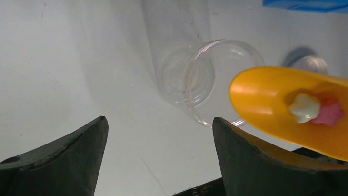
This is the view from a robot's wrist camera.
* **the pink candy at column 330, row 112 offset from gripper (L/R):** Right by 5.0 inches
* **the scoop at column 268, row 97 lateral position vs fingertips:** Right by 3.3 inches
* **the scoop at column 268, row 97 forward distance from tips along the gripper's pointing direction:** 0.7 inches
